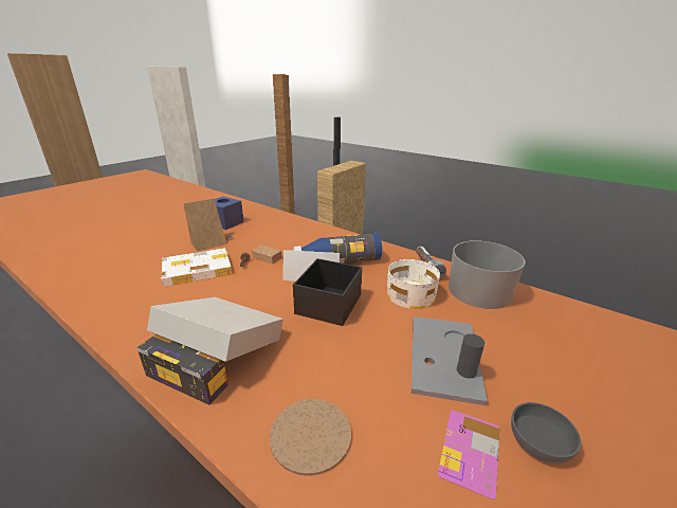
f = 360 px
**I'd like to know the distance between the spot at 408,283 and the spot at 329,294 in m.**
Around 0.194 meters.

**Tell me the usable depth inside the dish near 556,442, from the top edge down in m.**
Around 0.015 meters.

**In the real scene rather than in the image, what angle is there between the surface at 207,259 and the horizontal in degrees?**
Around 0 deg.

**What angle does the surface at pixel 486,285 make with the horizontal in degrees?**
Around 88 deg.

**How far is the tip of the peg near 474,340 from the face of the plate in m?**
Around 0.052 meters.

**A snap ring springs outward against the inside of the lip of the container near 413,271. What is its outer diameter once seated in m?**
Around 0.086 meters.

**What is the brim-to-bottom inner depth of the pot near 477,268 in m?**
Around 0.071 meters.

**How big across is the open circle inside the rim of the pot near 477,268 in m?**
Around 0.113 meters.

